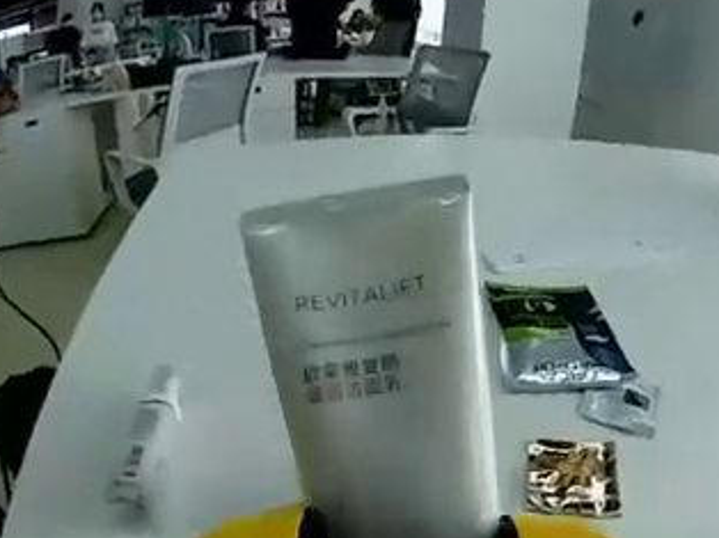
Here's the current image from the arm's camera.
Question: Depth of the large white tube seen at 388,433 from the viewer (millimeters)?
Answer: The large white tube seen at 388,433 sits about 98mm away.

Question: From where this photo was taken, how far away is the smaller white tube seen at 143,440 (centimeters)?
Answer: Maybe 27.9cm.

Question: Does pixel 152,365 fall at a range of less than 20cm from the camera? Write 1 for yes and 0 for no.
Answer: 0

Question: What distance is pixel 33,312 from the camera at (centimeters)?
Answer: Depth: 177.8cm.

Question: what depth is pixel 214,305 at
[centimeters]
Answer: It's about 46.2cm away.

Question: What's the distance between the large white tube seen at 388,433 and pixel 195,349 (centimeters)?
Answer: About 34.2cm, straight-line.

